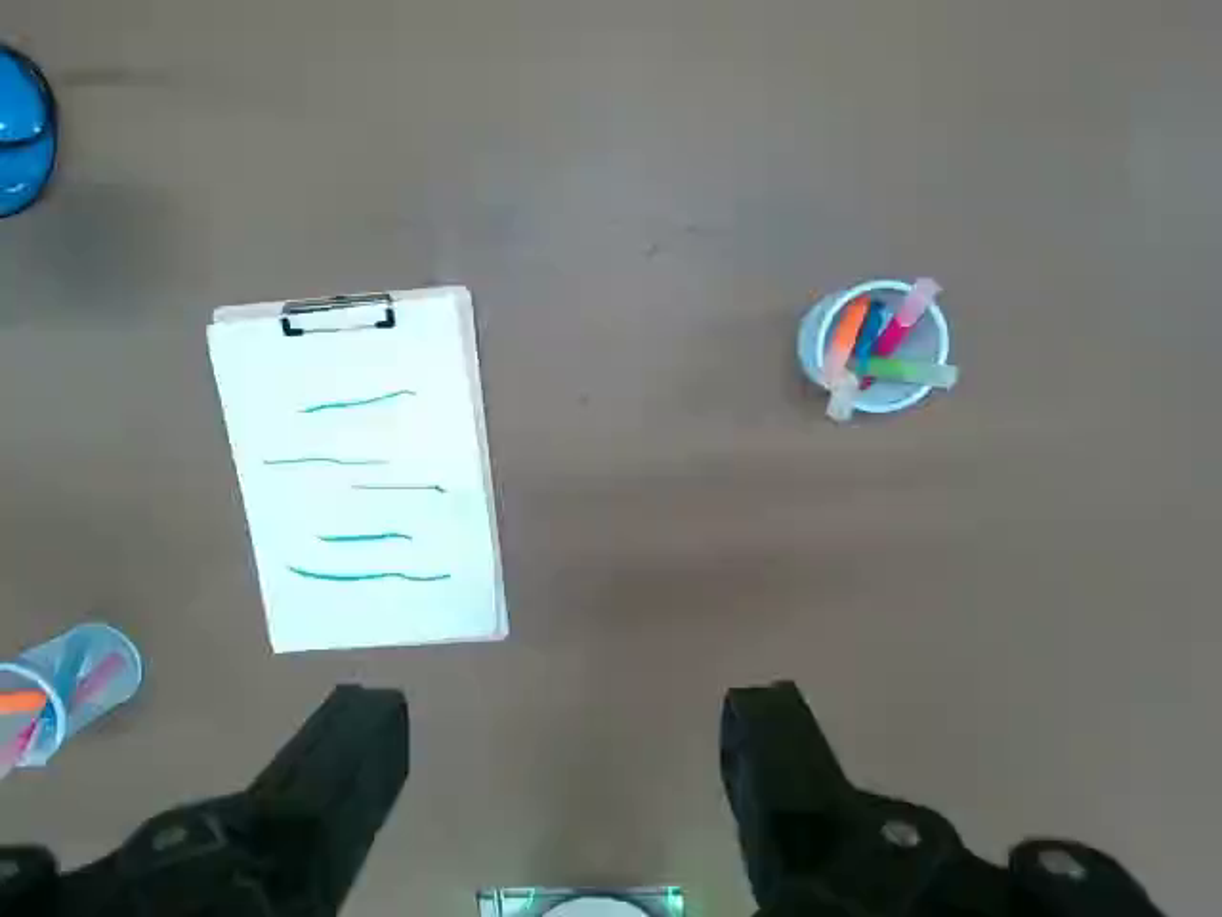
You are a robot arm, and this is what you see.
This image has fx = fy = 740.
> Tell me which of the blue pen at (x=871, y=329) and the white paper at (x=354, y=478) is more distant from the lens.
white paper
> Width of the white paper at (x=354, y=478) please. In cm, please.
22.6
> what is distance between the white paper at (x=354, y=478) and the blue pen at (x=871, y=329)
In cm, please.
44.1
